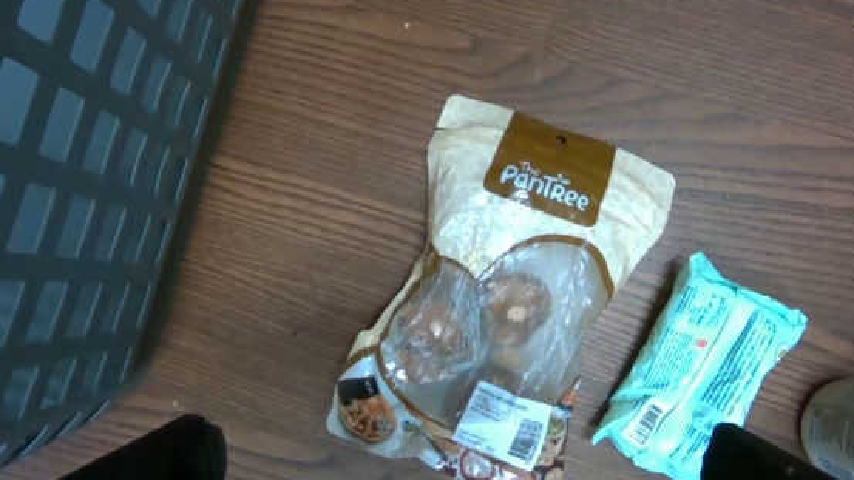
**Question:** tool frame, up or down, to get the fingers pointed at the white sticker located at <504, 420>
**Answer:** down

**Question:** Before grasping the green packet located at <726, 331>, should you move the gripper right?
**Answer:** yep

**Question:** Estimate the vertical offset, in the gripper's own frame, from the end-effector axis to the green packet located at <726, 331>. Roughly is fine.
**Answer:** 3 inches down

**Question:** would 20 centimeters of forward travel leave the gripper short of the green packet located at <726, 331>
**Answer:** nope

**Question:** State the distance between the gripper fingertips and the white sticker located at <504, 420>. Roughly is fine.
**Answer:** 8 inches

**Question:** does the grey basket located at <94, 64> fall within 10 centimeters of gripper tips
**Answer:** nope

